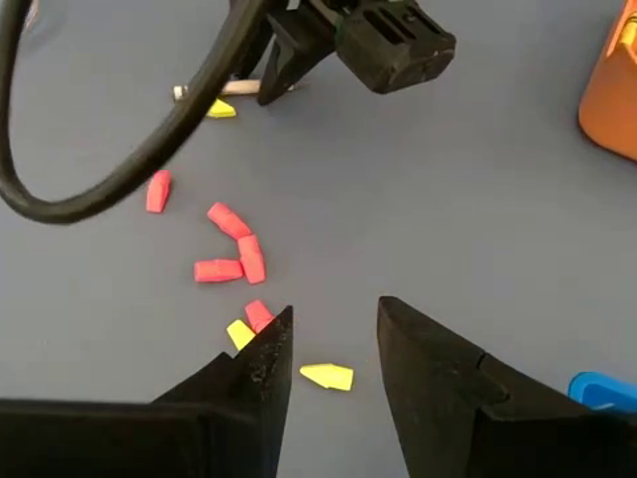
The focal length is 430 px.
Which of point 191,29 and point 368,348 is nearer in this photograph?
point 368,348

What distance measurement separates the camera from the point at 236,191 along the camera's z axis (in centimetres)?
25.2

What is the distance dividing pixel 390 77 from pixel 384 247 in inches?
3.81

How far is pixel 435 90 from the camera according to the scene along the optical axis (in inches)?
11.45

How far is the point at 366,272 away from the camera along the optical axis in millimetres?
237

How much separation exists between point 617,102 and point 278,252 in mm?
203

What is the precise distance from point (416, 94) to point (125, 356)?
237 millimetres

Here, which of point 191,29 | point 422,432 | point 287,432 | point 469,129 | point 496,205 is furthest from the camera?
point 191,29

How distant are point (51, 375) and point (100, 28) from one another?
0.796ft

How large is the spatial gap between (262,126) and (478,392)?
0.775 feet

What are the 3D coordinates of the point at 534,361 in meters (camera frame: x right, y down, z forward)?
(0.108, 0.062, 0.224)

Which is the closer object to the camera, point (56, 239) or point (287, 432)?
point (287, 432)

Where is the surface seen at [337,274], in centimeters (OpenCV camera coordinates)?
(1.0, 1.9, 23.5)

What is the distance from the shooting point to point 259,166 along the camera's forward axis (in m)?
0.26

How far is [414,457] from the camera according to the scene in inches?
3.21

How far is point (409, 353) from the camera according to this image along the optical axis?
8.3 centimetres

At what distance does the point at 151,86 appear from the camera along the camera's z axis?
280 millimetres

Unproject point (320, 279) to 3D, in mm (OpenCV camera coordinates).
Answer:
(1, 22, 233)

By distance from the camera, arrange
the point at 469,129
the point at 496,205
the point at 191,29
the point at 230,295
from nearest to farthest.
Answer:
the point at 230,295, the point at 496,205, the point at 469,129, the point at 191,29

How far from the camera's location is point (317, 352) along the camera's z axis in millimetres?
218

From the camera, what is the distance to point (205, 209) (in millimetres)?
246

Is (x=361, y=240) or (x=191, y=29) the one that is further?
(x=191, y=29)
